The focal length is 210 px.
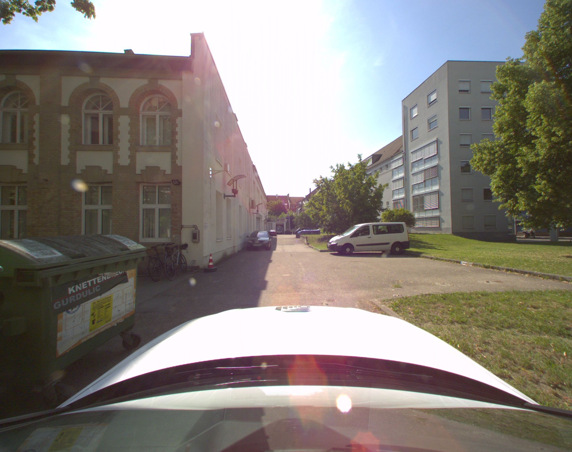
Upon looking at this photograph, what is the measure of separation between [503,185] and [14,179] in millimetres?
22101

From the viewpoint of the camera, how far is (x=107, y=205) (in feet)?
26.9

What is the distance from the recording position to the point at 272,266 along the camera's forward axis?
28.5ft

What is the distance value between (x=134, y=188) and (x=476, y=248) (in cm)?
2007

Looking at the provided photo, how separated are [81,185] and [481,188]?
3374 cm

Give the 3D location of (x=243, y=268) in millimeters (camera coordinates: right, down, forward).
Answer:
(-1789, 1635, 8174)

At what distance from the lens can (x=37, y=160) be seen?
7.83m

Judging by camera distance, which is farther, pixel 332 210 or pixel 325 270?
pixel 332 210

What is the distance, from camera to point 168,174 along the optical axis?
26.5ft

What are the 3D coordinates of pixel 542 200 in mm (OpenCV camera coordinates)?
(11398, -1073, 9654)

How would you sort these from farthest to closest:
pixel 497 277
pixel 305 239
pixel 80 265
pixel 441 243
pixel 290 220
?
pixel 290 220 → pixel 305 239 → pixel 441 243 → pixel 497 277 → pixel 80 265

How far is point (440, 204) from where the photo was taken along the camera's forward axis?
25.4m

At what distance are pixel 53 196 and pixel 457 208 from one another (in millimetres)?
31825

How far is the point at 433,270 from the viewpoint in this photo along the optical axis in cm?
710

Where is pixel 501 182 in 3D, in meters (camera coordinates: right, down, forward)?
(11.68, -2.30, 11.84)

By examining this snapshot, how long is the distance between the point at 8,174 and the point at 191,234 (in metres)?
6.83

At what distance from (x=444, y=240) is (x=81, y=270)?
78.3ft

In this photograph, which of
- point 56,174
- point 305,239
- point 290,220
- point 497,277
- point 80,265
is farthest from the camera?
point 290,220

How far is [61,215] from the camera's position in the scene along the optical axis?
779 centimetres

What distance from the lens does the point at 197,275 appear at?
22.9 feet

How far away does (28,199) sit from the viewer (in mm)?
8443

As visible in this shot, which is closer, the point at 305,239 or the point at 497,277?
the point at 497,277

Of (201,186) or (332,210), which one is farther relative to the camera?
(332,210)
